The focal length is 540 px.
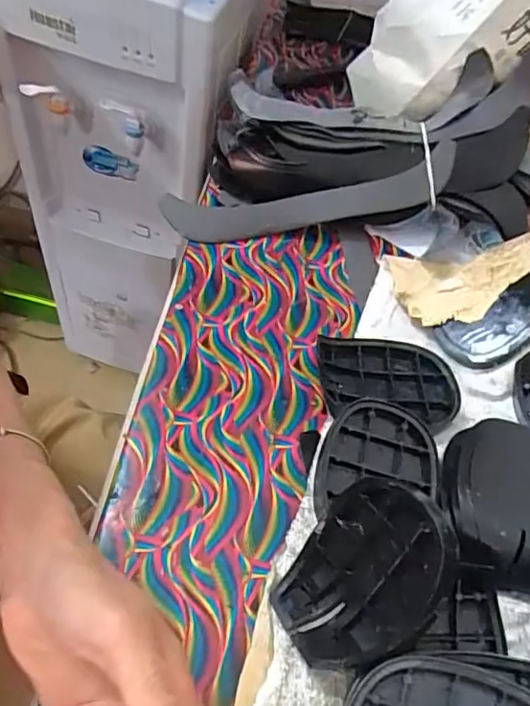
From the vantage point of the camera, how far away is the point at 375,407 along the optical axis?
41.9 cm

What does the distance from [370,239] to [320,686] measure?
43.0 centimetres

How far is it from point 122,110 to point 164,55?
10.6 cm

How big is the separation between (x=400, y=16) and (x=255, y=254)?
336 millimetres

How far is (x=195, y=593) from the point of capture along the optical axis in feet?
1.145

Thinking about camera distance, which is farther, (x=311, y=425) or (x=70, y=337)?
(x=70, y=337)

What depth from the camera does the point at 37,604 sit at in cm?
24.2

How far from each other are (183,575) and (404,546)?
0.149m

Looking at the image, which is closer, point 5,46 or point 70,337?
point 5,46

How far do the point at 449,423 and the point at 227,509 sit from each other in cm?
19.6

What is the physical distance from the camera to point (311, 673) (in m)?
0.324

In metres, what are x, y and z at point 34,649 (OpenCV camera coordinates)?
(-0.110, 0.142, 0.250)

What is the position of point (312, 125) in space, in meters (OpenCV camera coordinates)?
(0.047, -0.221, 0.546)

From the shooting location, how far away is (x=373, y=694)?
0.284 m

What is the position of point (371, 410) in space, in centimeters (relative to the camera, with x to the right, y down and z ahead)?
(8.3, 4.5, 41.7)

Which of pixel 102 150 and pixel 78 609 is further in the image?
pixel 102 150

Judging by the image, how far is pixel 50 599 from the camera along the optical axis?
238 mm

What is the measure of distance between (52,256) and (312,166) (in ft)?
2.049

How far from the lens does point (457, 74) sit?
0.594m

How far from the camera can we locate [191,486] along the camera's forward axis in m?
0.393

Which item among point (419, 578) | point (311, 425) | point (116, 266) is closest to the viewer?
point (419, 578)

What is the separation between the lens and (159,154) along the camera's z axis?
2.653 ft

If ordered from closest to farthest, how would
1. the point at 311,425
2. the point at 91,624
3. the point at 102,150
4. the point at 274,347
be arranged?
the point at 91,624 → the point at 311,425 → the point at 274,347 → the point at 102,150
